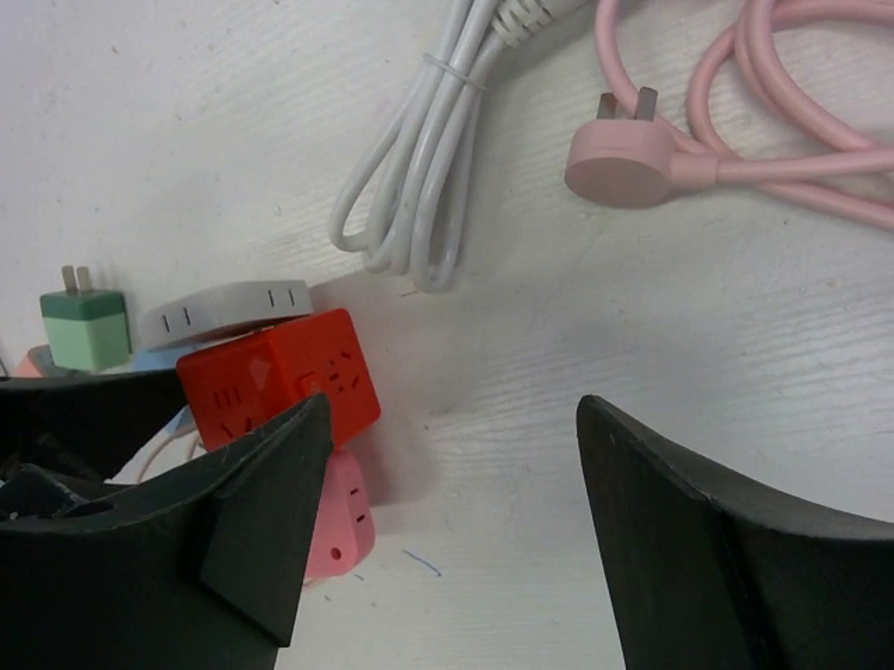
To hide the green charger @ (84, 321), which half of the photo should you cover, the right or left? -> Left.
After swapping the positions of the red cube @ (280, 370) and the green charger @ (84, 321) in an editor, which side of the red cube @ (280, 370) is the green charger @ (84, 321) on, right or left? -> Right.
